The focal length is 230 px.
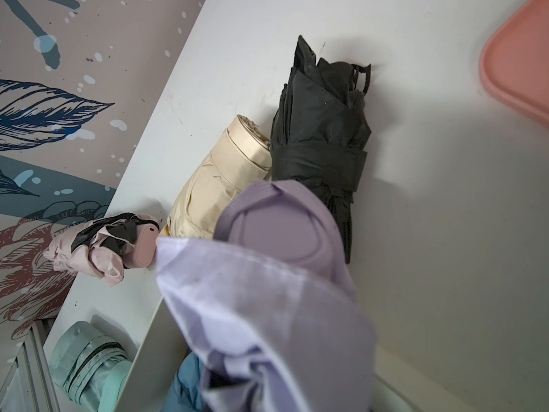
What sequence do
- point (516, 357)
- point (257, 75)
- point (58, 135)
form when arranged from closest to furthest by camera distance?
point (516, 357) → point (257, 75) → point (58, 135)

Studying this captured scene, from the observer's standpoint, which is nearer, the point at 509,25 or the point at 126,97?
the point at 509,25

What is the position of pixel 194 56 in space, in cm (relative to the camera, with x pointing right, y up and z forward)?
(-12.8, 22.3, 37.3)

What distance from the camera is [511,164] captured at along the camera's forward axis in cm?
14.2

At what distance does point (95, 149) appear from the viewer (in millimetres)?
431

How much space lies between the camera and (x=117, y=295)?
1.071 ft

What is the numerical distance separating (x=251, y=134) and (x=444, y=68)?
0.162 m

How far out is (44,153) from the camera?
389 millimetres

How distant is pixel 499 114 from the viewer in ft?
0.496

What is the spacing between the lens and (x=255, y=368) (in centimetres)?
6.1

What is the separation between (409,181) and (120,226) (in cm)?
30.6

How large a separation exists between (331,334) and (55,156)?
51.9 centimetres

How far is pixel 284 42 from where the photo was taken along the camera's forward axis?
0.276 metres

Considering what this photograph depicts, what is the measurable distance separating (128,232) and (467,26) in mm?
377

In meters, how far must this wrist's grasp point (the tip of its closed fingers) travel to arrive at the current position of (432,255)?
0.120

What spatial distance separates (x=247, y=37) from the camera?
1.031ft

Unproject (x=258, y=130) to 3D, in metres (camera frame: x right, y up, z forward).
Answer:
(-0.014, 0.063, 0.207)

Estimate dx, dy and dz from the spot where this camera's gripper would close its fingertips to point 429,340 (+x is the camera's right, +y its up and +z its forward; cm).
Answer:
(9.5, -3.0, 4.8)

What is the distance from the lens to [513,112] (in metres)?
0.148

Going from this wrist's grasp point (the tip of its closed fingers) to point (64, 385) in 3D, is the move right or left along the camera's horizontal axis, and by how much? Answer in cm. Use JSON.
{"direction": "left", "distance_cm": 24.3}

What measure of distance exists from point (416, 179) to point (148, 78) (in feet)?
1.601

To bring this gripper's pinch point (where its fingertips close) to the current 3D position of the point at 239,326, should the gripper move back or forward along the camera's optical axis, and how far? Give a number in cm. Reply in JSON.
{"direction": "back", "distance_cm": 3.8}

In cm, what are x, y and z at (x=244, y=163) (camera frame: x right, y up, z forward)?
(-2.5, 3.5, 20.3)

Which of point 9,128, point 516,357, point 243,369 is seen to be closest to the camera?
point 243,369

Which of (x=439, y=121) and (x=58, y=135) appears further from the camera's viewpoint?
(x=58, y=135)

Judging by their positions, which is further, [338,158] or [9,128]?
[9,128]

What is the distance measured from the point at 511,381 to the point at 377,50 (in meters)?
0.242
